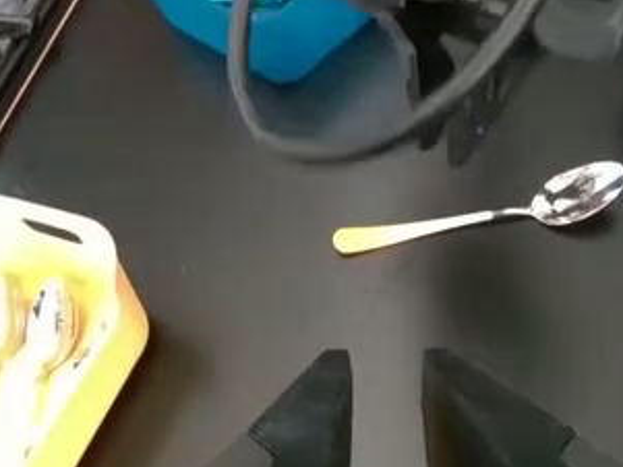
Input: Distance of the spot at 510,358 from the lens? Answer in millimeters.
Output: Approx. 341 mm
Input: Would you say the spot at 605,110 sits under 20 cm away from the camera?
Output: No
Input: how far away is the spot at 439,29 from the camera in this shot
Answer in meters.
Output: Approx. 0.304 m
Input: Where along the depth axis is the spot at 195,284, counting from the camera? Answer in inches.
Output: Approx. 16.4 in
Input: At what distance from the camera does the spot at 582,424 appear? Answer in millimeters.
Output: Approx. 313 mm
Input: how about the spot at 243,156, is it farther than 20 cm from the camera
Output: Yes
